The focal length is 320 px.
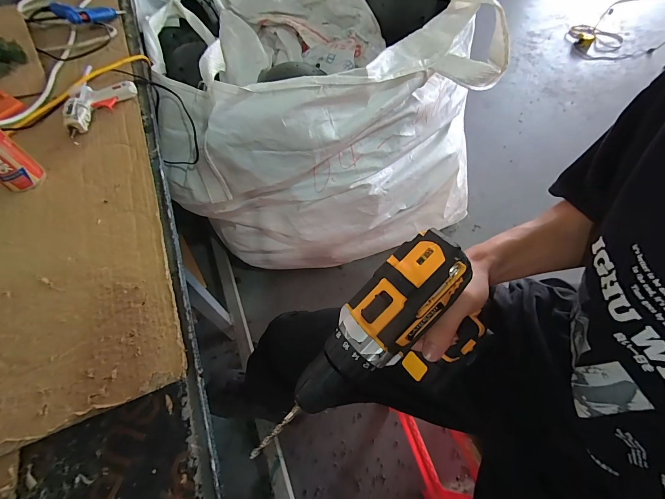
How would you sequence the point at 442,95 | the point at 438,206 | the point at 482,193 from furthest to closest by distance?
the point at 482,193, the point at 438,206, the point at 442,95

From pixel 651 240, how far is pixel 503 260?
10.9 cm

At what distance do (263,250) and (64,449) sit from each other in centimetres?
74.7

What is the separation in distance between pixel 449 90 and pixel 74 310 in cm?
88.8

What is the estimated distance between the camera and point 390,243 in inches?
45.05

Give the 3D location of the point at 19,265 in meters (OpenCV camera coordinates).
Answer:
(-0.426, 0.022, 0.429)

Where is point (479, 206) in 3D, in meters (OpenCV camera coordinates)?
(0.622, -0.182, 1.339)

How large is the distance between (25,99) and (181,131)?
0.278m

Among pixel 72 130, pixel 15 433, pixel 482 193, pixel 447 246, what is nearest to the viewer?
pixel 447 246

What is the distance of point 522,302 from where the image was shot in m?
0.456

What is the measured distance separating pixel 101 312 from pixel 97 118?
40.4cm

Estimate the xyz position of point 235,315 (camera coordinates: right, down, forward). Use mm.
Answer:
(-311, 211, 1015)

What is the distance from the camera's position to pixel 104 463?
313 mm

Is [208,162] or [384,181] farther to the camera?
[384,181]

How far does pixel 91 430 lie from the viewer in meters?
0.327

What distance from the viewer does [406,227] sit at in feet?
3.654

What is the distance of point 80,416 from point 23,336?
0.454ft

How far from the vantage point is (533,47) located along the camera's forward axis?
1.931 meters

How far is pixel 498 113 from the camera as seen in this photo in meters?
1.630

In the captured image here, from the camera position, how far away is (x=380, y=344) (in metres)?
0.243

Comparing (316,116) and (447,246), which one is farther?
(316,116)

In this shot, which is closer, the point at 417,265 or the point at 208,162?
the point at 417,265

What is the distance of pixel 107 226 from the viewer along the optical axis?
45.7 cm
